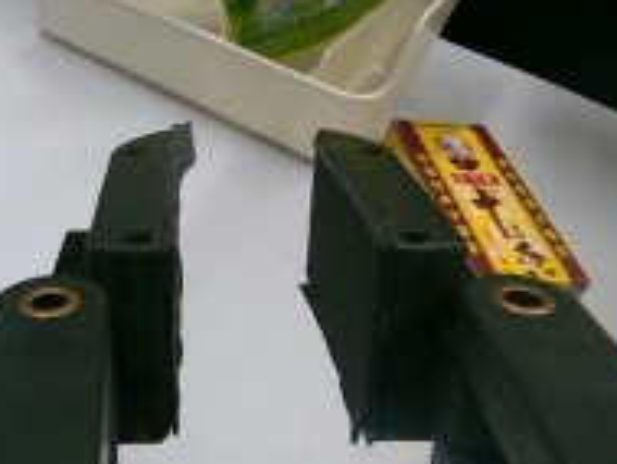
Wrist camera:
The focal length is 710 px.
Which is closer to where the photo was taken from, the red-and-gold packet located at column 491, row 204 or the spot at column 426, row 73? red-and-gold packet located at column 491, row 204
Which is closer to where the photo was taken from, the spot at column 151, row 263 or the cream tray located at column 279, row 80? spot at column 151, row 263
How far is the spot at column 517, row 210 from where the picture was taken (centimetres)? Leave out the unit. 37
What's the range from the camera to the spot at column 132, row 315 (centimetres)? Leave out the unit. 8
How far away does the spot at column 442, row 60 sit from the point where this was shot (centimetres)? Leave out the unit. 53
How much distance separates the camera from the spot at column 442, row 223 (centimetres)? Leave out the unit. 9
